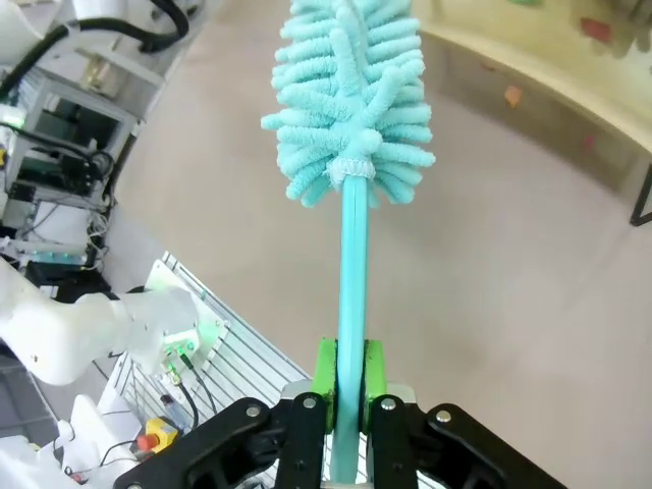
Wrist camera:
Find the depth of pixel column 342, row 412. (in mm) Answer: Maybe 129 millimeters.
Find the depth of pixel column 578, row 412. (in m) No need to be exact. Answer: Looks like 0.33 meters.
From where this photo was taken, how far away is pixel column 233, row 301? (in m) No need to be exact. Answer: Looks like 0.58 meters.
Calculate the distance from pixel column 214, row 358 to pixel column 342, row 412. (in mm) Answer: Best guess: 735 millimeters.
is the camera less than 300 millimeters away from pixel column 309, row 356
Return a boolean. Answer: false
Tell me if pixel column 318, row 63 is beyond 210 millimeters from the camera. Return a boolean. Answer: false
